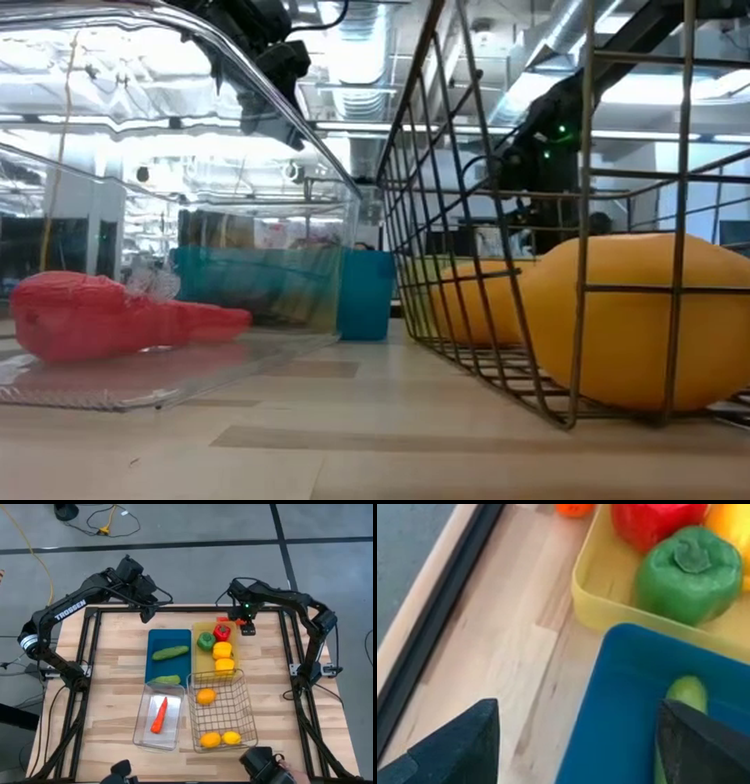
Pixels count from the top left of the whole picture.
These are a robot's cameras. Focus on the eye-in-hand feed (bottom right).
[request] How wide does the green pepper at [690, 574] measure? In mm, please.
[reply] about 77 mm
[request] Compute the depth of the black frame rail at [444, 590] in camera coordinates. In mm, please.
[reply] about 376 mm
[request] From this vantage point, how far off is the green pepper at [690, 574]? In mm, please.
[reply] about 326 mm
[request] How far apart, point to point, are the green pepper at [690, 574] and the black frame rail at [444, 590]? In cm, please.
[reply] about 20.7 cm
